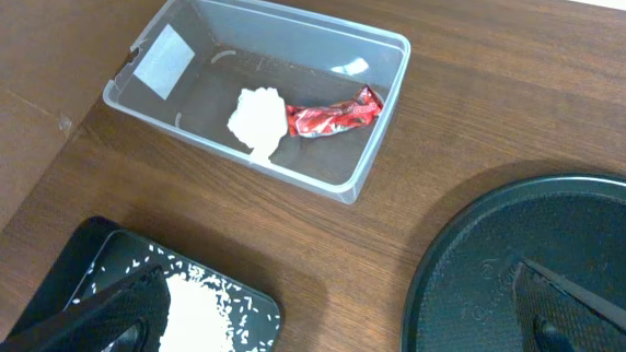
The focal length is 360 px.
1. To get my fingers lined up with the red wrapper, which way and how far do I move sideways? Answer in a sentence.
My estimate is 1.0 in to the left.
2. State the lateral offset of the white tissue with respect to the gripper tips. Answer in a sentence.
My estimate is 4.2 in to the left.
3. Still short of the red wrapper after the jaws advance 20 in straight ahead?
no
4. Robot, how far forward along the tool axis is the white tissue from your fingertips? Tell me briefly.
About 13.5 in, forward only.
